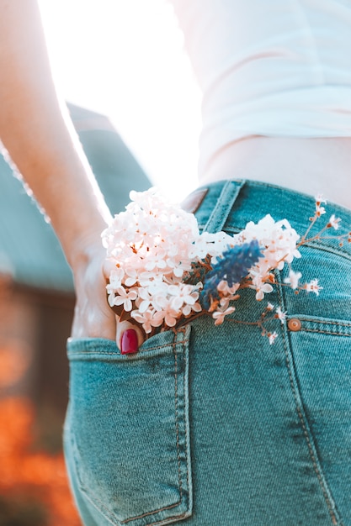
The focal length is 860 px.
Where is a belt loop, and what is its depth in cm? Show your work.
Position in the image: (223, 206)
Endpoints: (210, 232), (236, 181)
Apparent size = √((236 − 210)² + (232 − 181)²) = 57 px
Actual size ≈ 4.7 cm
Distance from the camera = focal length × actual size ÷ apparent size = 860 × 4.7 ÷ 57 = 70.9 cm
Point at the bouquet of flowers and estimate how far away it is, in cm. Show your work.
Position in the image: (194, 264)
Endpoints: (112, 265), (337, 227)
Apparent size = √((337 − 112)² + (265 − 227)²) = 228 px
Actual size ≈ 17.2 cm
Distance from the camera = focal length × actual size ÷ apparent size = 860 × 17.2 ÷ 228 = 64.9 cm
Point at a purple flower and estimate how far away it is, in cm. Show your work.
Position in the image: (229, 270)
Endpoints: (200, 300), (257, 241)
Apparent size = √((257 − 200)² + (300 − 241)²) = 82 px
Actual size ≈ 5.8 cm
Distance from the camera = focal length × actual size ÷ apparent size = 860 × 5.8 ÷ 82 = 60.8 cm
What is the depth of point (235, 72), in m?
0.765
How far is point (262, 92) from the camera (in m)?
0.754
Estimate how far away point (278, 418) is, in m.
0.608
